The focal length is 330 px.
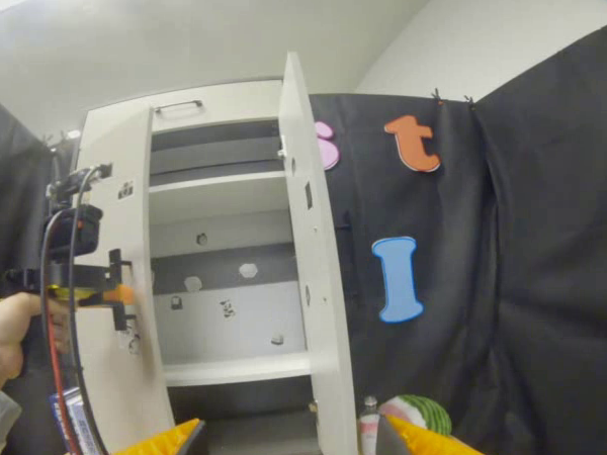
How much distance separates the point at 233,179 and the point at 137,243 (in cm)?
28.1

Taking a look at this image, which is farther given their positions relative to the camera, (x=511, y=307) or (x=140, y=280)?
(x=511, y=307)

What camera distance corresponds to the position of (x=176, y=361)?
77.0 cm

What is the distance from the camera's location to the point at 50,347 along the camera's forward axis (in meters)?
0.23

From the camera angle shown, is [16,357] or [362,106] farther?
[362,106]

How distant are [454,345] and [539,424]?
19.89 inches

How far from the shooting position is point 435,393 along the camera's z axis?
3.079 feet

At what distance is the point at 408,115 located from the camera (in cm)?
114.0

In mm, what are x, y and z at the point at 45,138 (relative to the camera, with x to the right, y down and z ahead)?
(-1048, -502, 986)

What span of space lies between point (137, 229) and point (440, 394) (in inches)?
44.10

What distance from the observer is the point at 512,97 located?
35.92 inches

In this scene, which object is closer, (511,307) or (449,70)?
(511,307)

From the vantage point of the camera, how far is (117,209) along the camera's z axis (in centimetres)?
49.5

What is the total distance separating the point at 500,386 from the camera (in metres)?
0.93

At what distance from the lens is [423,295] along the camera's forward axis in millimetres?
994

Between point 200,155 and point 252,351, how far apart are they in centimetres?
61.7

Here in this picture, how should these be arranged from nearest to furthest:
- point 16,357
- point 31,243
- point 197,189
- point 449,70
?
point 16,357 < point 197,189 < point 31,243 < point 449,70

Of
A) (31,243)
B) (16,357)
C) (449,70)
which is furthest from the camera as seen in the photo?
(449,70)

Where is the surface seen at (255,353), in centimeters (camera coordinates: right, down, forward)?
(-13.2, 38.8, 81.6)

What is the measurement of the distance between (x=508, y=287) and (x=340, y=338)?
2.967ft

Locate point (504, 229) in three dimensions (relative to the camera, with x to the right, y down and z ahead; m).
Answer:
(0.706, -0.029, 0.991)

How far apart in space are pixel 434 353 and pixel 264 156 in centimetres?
88.8

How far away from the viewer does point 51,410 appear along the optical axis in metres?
0.67
